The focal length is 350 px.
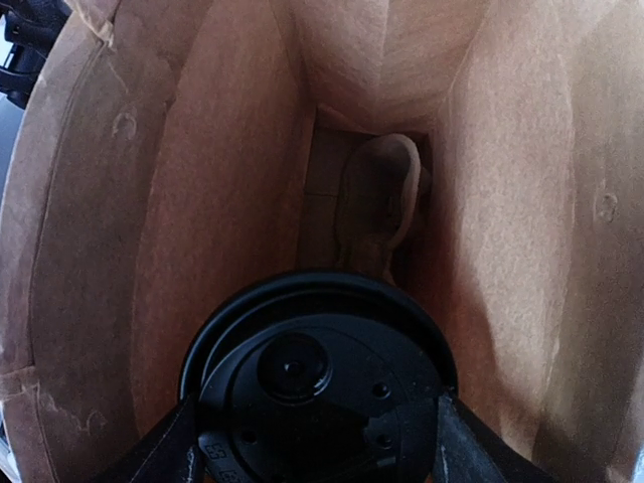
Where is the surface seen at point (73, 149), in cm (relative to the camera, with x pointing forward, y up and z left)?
(7.5, 2.4, 6.4)

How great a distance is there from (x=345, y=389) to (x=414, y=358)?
0.02m

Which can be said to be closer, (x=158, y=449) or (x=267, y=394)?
(x=158, y=449)

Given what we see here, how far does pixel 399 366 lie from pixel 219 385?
5.0 cm

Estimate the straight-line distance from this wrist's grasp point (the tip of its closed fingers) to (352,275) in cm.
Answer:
4.3

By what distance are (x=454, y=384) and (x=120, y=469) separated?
9.2cm

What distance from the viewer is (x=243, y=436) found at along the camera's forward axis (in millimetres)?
87

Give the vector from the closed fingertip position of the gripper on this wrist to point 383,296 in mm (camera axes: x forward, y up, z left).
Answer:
(3, 35, -19)

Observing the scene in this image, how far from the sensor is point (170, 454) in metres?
0.07

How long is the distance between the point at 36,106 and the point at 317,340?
0.311 ft

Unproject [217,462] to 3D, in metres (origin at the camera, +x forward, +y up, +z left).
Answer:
(0.084, -0.065, 0.028)

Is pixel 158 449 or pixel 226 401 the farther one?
pixel 226 401

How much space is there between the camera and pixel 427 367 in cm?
8.9

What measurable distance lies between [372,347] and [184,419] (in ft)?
0.18

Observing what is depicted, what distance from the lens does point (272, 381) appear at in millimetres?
89

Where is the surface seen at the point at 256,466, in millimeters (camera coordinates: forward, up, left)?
(86, -67, 17)

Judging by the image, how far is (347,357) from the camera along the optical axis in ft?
0.29

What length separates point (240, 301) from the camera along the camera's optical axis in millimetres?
94

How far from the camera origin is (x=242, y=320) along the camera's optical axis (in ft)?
0.31

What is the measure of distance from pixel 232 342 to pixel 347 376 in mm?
32

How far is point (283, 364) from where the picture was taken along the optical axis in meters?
0.09

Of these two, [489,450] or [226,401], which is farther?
[226,401]

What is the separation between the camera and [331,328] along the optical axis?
0.295 feet

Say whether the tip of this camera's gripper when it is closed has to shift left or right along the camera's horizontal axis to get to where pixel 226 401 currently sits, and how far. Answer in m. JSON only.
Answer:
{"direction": "left", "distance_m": 0.025}
